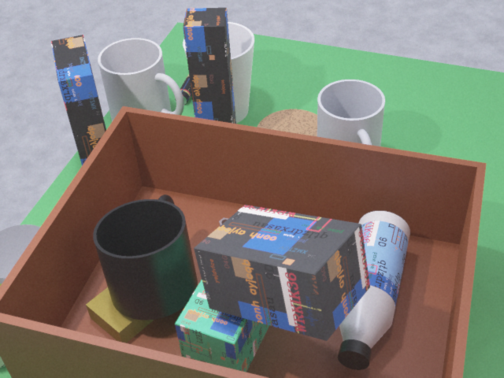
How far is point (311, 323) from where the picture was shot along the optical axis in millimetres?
585

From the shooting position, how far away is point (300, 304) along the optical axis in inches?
22.91

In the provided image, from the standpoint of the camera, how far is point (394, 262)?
0.733 m

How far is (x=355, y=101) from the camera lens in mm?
893

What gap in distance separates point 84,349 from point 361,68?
0.624 metres

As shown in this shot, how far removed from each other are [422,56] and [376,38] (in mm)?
199

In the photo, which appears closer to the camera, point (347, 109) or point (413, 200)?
point (413, 200)

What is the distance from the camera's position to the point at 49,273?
2.336 feet

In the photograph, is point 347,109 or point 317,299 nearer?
point 317,299

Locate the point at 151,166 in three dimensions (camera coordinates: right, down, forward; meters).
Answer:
(-0.120, -0.027, 0.871)

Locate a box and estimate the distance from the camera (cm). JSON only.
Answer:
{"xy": [285, 269], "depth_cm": 57.3}

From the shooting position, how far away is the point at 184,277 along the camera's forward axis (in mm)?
710

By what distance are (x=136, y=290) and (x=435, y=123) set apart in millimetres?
483

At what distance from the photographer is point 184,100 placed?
101.1cm

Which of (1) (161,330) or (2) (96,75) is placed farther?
(2) (96,75)

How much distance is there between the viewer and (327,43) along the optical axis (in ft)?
8.998

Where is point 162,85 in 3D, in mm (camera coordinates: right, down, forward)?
(-116, -135, 948)

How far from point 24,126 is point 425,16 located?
5.147 feet
